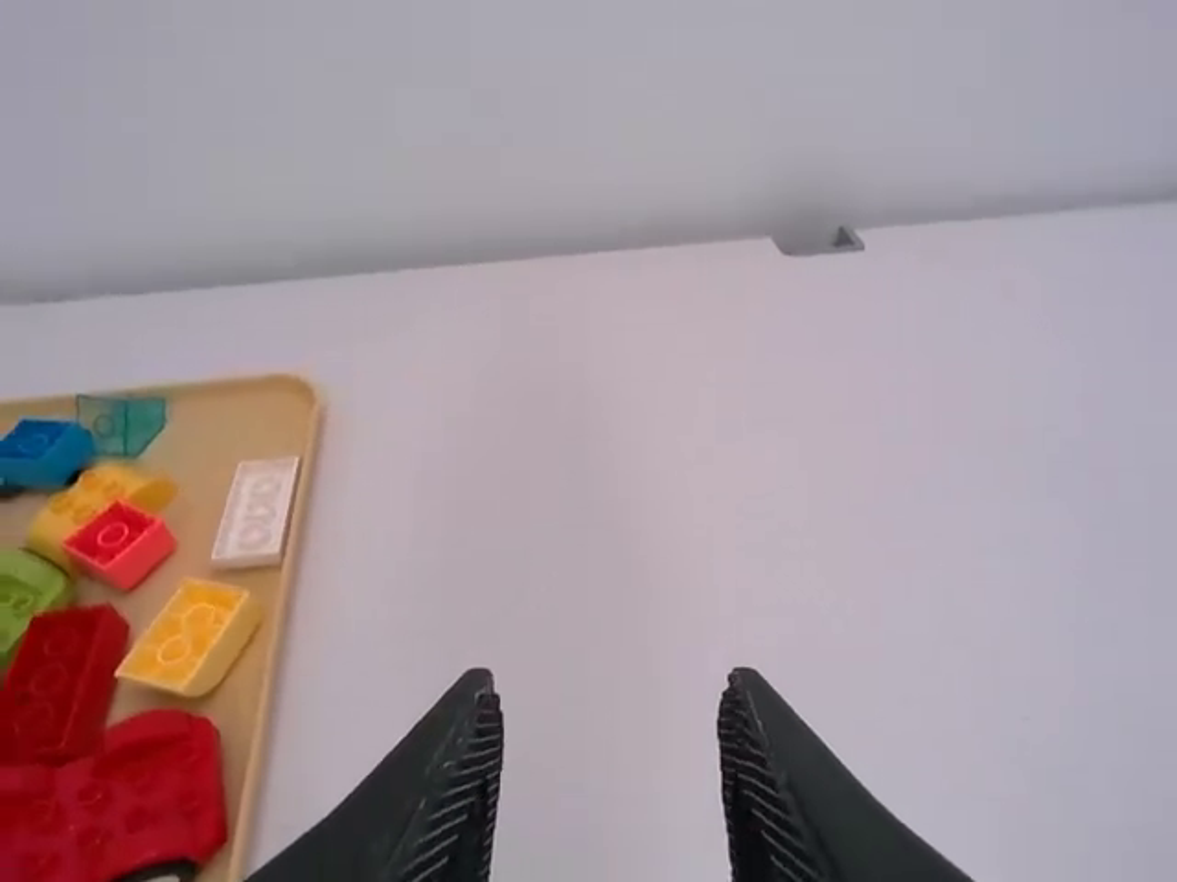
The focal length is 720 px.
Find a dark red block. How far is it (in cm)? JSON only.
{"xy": [65, 682], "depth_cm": 28.4}
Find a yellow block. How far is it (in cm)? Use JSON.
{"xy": [190, 636], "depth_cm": 29.8}
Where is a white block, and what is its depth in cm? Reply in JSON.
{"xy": [254, 513], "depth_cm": 36.2}
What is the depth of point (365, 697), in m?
0.31
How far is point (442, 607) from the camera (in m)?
0.34
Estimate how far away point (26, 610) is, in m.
0.31
